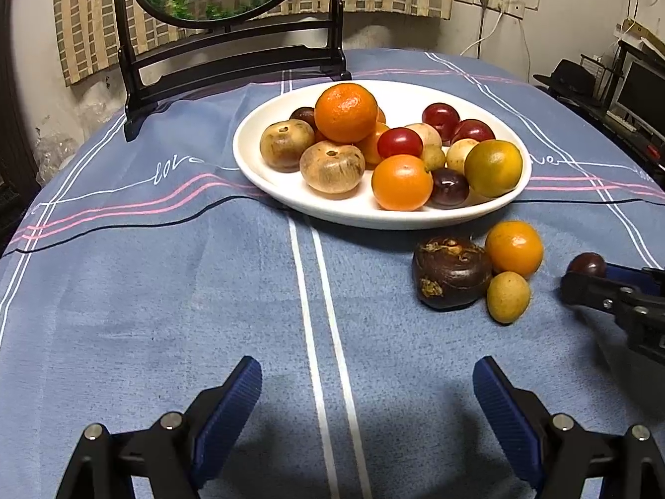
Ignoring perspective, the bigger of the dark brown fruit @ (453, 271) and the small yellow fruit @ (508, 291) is the dark brown fruit.
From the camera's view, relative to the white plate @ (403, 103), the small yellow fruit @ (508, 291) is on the right.
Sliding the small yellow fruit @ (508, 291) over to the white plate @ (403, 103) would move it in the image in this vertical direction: up.
